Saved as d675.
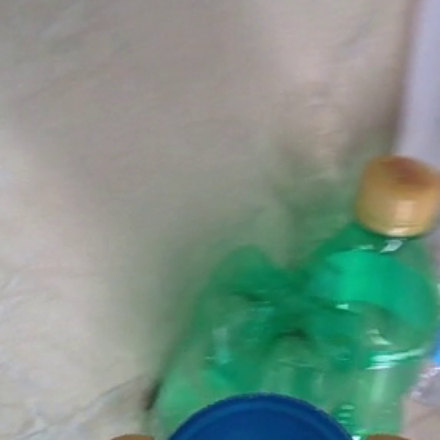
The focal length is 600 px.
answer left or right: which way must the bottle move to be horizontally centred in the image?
Left.

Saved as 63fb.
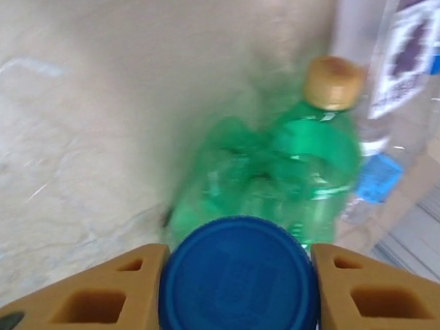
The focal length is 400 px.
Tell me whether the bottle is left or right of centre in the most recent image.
Right.

